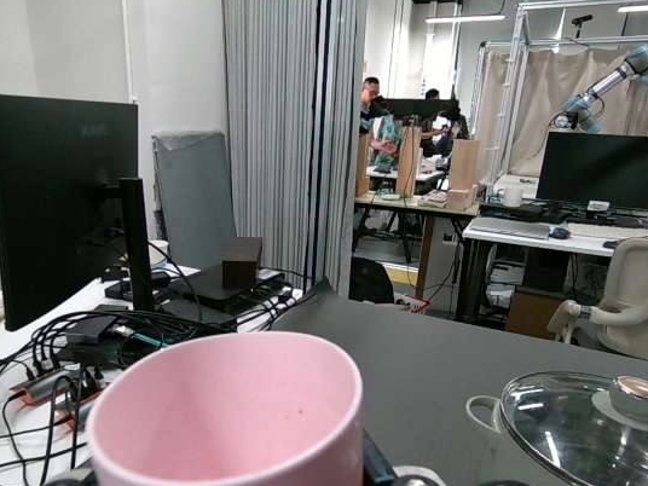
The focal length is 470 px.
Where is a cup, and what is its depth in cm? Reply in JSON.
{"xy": [231, 445], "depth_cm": 14.2}
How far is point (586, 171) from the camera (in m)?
2.158
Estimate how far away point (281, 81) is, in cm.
230.2
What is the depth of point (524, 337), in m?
1.007
